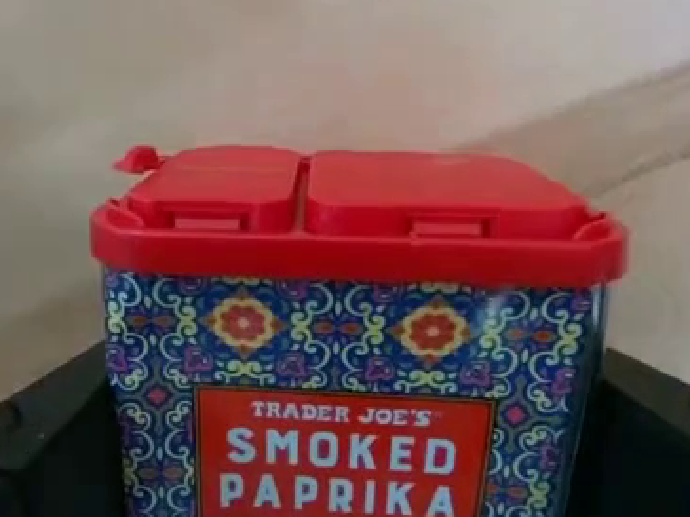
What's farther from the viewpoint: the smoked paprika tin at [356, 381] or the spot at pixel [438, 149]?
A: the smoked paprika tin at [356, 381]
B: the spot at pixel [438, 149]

B: the spot at pixel [438, 149]

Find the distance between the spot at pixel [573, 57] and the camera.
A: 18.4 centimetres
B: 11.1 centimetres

B: 11.1 centimetres

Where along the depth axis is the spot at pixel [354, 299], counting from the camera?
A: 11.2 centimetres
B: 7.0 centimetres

B: 7.0 centimetres

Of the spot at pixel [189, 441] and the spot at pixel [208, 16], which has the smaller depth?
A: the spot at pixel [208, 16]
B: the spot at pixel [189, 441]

B: the spot at pixel [189, 441]

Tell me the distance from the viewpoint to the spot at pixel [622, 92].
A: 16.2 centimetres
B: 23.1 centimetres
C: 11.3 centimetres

C: 11.3 centimetres

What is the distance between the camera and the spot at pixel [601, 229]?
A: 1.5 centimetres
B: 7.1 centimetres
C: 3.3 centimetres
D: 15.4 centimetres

B: 7.1 centimetres

